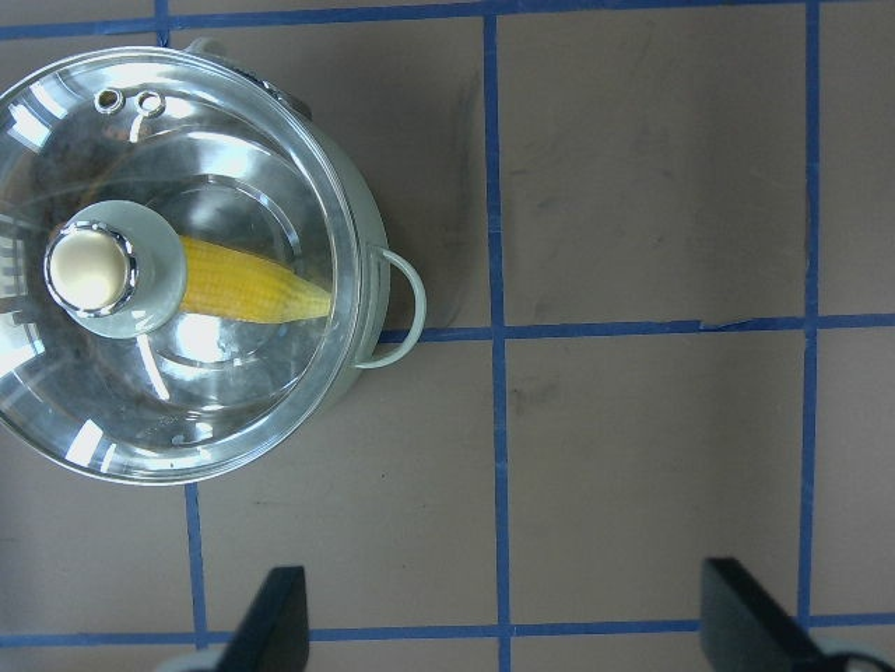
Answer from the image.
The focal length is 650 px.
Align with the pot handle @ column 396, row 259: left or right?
Looks like left.
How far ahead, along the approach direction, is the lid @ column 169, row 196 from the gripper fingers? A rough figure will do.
10 inches.
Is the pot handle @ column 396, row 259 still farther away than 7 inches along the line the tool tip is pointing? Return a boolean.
True
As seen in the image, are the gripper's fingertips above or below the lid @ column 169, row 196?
In the image, the gripper's fingertips are below the lid @ column 169, row 196.
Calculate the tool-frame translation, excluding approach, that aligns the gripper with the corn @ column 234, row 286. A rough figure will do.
The gripper should go 6 inches to the left and 3 inches up.
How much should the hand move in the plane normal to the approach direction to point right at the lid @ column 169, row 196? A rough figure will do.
To center the lid @ column 169, row 196 on the tool axis, the gripper moves 7 inches to the left and 5 inches up.
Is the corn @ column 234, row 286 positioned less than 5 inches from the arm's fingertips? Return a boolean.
False
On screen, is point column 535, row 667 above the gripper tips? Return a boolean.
False.
